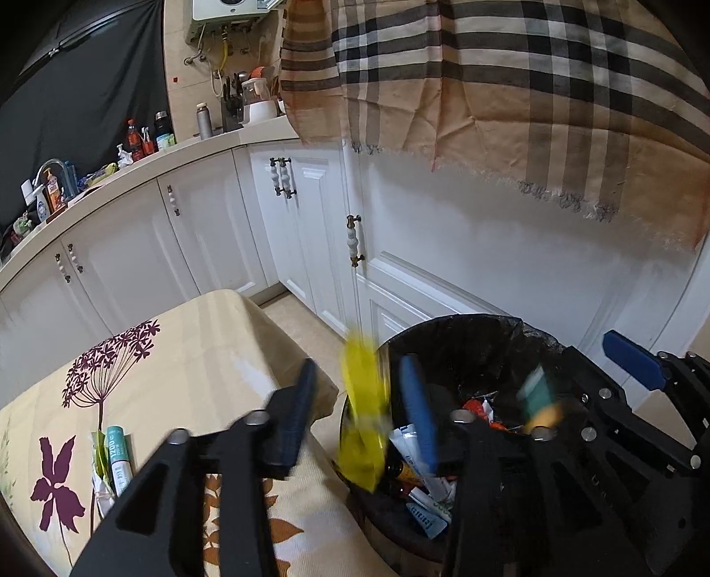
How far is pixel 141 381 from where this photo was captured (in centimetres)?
17.4

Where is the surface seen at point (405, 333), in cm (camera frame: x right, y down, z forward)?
(5.1, 3.9, 29.5)

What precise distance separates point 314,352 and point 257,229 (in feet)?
1.75

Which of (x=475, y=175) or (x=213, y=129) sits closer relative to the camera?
(x=475, y=175)

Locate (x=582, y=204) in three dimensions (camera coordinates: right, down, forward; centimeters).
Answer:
(20.8, -8.7, 17.8)

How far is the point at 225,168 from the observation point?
81.1 cm

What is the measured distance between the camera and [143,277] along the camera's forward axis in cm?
77.1

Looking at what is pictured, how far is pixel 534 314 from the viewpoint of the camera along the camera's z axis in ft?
1.06

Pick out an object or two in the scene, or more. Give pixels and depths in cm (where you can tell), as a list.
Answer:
- floral-print table (200, 346): 20.4 cm
- small teal tube (119, 457)
- black-lined bin (466, 328): 31.0 cm

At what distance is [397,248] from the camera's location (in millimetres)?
492

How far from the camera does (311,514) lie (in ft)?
0.34

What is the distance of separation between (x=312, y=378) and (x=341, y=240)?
54.8 cm

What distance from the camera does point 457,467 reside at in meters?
0.06

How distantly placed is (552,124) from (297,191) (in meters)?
0.63

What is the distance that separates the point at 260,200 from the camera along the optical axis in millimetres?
937

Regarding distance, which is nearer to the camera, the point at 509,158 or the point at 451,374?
the point at 509,158

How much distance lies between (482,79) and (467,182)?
0.492 ft
